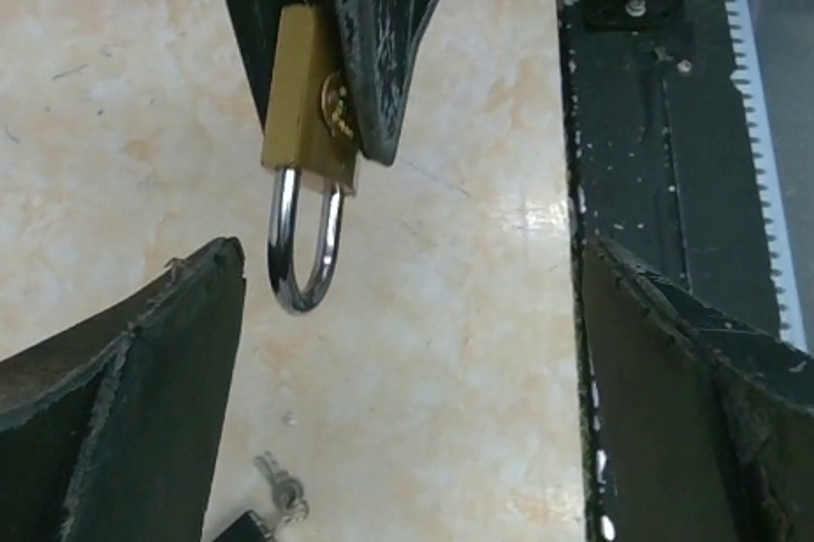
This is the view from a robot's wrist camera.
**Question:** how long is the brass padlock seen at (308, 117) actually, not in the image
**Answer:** ~6.0 centimetres

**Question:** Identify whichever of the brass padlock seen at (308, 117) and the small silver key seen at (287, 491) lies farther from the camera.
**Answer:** The small silver key

